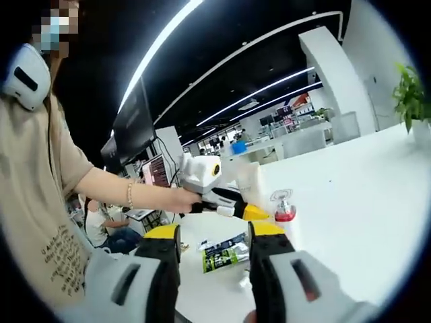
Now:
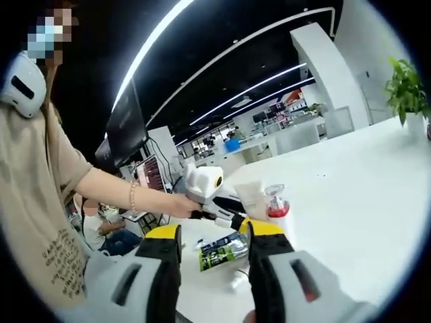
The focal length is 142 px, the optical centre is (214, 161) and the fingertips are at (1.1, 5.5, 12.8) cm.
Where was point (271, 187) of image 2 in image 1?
[280, 191]
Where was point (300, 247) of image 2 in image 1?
[302, 248]
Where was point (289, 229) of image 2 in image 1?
[295, 232]
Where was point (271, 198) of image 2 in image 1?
[279, 202]
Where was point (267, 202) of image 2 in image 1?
[274, 206]
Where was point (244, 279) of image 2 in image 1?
[246, 281]
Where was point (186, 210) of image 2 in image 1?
[186, 204]
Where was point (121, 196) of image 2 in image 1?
[121, 193]
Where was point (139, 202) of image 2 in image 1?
[137, 199]
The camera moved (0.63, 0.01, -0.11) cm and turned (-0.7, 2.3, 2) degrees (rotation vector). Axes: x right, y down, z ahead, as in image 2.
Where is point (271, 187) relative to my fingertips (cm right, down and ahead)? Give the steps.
In image 1: (280, 191)
Lens distortion: small
Without the rotation = (280, 191) rotated by (0.7, -2.3, -2) degrees = (274, 187)
Parallax in x = 274 − 271 = 3 px, too small to triangulate
Depth ≈ 24.2 cm
Right of the camera ≈ 10.5 cm
Down from the camera ≈ 4.9 cm
From the fingertips = (right, down, depth) − fingertips = (10.5, 4.9, 24.2) − (1.1, 5.5, 12.8) = (9.4, -0.6, 11.4) cm
If I closed now, would that point be between the fingertips? no
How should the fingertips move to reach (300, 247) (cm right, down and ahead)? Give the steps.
In image 1: (302, 248)
Lens distortion: too large to triangulate
Depth ≈ 22.9 cm
Right of the camera ≈ 19.1 cm
Down from the camera ≈ 19.3 cm
From the fingertips = (right, down, depth) − fingertips = (19.1, 19.3, 22.9) − (1.1, 5.5, 12.8) = (18.0, 13.8, 10.1) cm
If I closed now, would that point be between the fingertips? no
